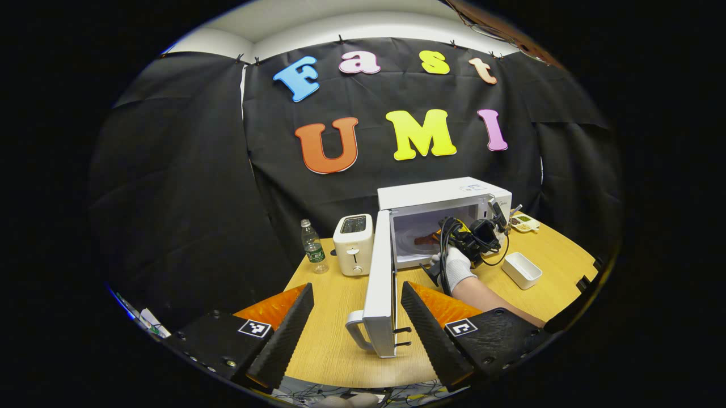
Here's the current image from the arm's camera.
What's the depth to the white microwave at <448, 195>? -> 20.4 inches
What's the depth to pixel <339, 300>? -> 18.6 inches
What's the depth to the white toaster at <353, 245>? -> 21.3 inches
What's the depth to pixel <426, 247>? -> 23.4 inches
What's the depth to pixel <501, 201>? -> 17.5 inches
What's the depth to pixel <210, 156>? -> 22.7 inches
